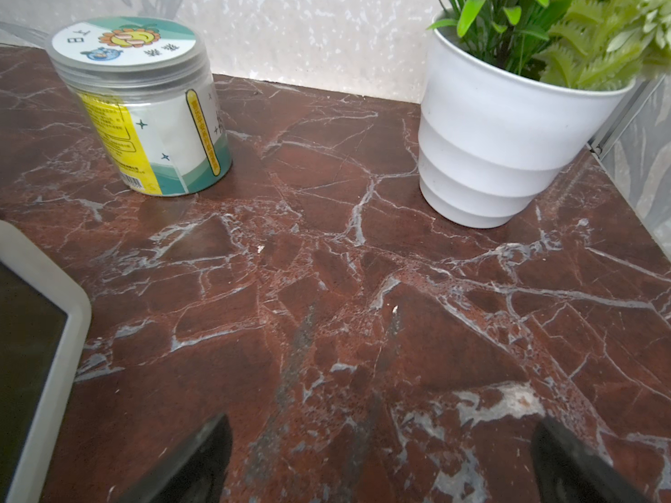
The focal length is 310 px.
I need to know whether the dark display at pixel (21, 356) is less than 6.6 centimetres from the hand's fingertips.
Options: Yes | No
No
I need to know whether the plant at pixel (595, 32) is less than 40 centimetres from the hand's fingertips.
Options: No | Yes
Yes
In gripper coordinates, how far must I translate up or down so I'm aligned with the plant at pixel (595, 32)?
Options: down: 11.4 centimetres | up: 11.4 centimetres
up: 11.4 centimetres
